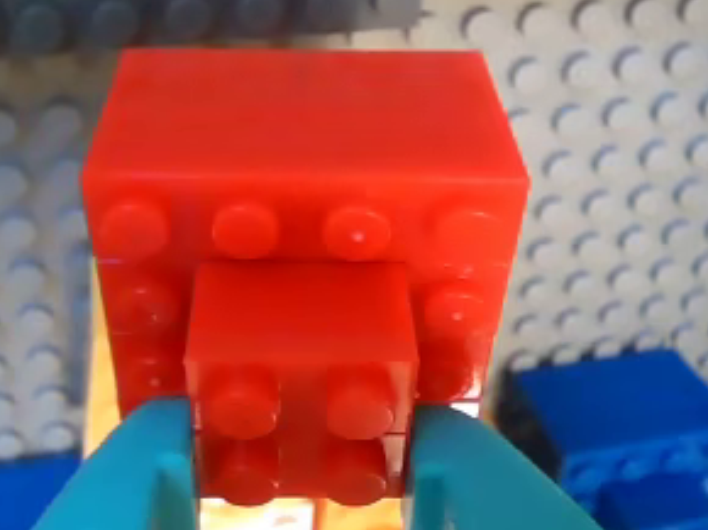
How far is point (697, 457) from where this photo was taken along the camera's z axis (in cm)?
14.0

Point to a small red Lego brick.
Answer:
[301, 374]

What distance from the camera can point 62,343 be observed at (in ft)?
0.382

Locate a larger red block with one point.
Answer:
[301, 157]

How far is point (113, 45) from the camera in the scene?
0.085 meters

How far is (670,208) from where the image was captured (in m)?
0.136

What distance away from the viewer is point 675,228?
0.137 meters

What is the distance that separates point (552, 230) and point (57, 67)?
2.99 inches

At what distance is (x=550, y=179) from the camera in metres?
0.124

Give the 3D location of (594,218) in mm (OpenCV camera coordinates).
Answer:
(35, -7, 131)

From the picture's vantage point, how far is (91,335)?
0.117 metres

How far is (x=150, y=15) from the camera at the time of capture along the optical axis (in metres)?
0.085

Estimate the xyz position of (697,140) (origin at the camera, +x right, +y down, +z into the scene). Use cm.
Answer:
(4.9, -1.8, 12.8)
